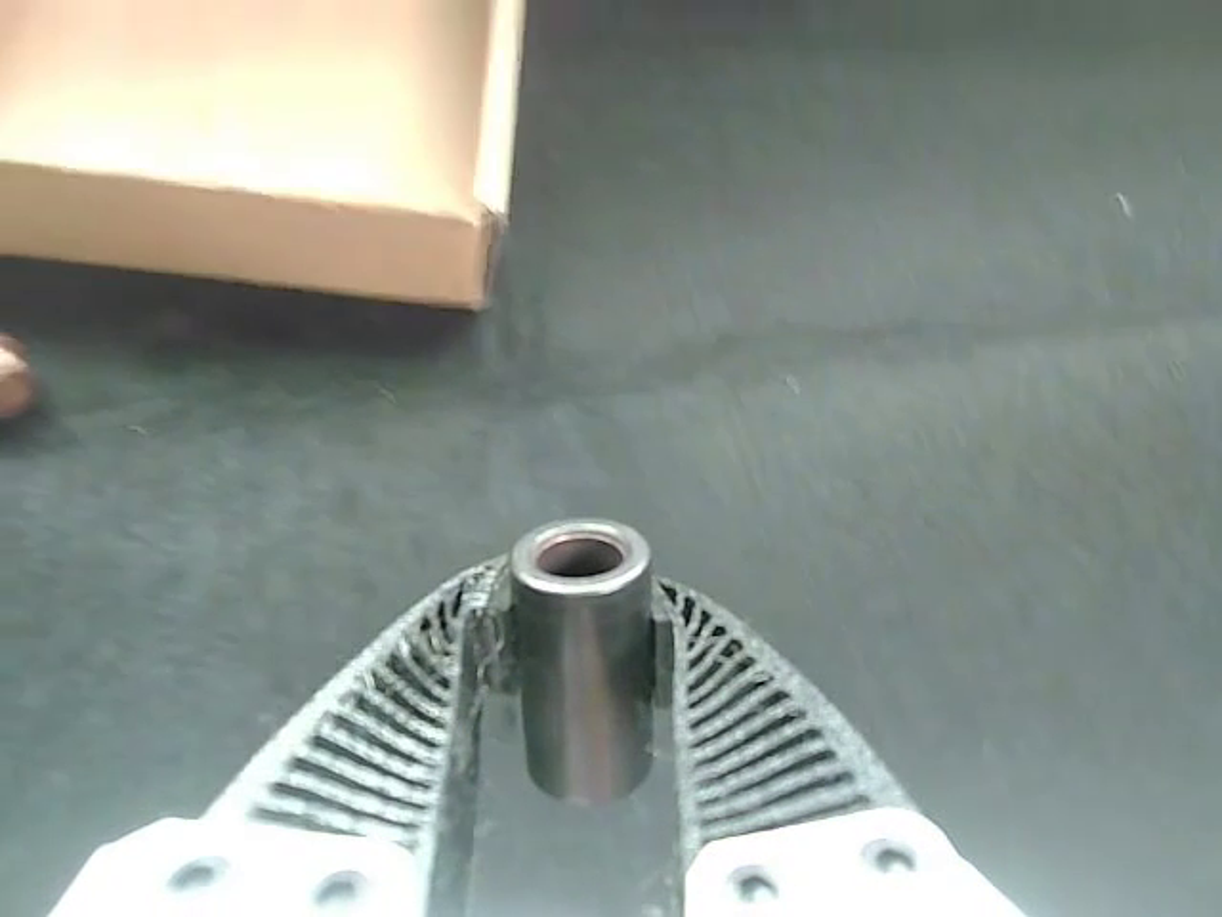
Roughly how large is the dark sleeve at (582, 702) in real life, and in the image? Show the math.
Physical span ≈ 4.2 cm
Edges: (579, 520), (585, 805)
Span in the image = √((585 − 579)² + (805 − 520)²) = 285 px
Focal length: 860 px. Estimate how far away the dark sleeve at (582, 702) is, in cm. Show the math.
Distance from the camera = focal length × physical span / span in the image = 860 × 4.2 / 285 = 12.7 cm
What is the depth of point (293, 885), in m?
0.071
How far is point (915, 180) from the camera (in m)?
0.315
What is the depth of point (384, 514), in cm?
21.7
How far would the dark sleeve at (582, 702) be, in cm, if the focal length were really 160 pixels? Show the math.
Distance from the camera = focal length × physical span / span in the image = 160 × 4.2 / 285 = 2.4 cm
